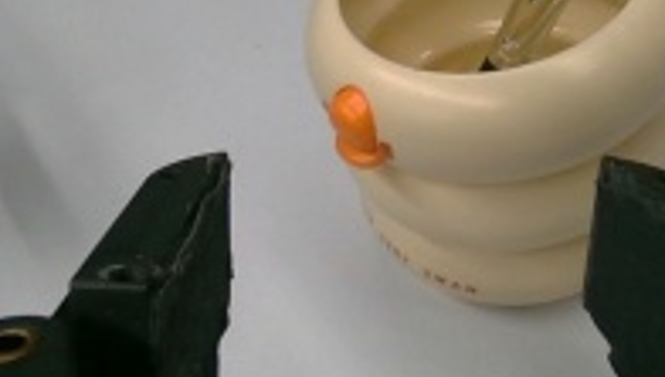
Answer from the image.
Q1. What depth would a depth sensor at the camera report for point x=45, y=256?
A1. 30.9 cm

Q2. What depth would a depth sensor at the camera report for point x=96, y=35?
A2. 39.1 cm

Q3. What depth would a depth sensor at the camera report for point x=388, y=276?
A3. 25.7 cm

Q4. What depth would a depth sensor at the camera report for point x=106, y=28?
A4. 39.1 cm

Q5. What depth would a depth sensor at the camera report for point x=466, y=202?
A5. 19.1 cm

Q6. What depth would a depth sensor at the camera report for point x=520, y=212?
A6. 19.0 cm

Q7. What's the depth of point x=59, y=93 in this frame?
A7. 37.1 cm

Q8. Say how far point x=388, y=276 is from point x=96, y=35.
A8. 22.7 cm

